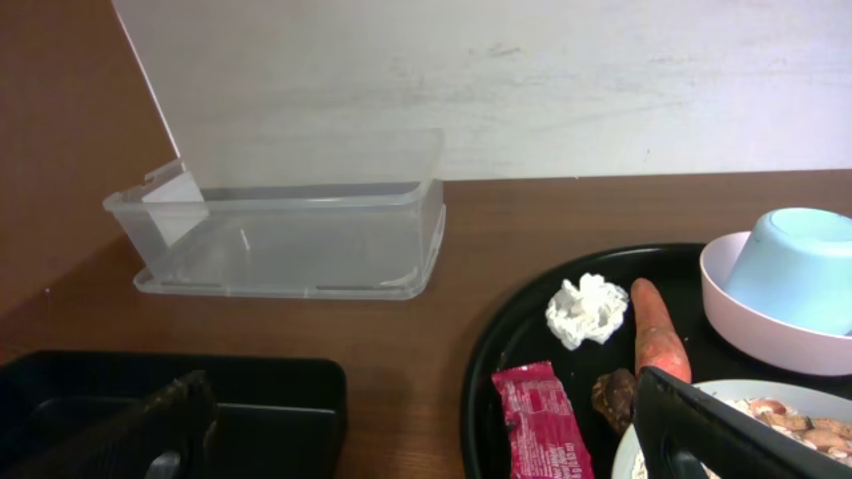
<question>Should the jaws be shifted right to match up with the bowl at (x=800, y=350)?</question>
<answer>yes</answer>
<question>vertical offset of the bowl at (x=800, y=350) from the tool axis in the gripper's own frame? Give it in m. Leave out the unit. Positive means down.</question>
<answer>0.107</answer>
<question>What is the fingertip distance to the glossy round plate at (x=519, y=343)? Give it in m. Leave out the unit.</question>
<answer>0.246</answer>
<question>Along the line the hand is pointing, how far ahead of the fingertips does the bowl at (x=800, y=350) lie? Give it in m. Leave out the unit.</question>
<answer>0.139</answer>
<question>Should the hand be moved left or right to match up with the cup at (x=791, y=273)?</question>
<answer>right</answer>
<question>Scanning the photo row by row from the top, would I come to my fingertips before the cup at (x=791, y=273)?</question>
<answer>no</answer>
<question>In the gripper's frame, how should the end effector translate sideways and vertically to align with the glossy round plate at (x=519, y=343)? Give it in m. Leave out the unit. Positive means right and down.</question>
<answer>(0.070, 0.142)</answer>
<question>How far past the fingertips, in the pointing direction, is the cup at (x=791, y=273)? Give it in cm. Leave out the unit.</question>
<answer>16.2</answer>
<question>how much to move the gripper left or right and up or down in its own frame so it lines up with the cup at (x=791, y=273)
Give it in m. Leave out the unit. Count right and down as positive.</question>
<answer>(0.229, 0.065)</answer>
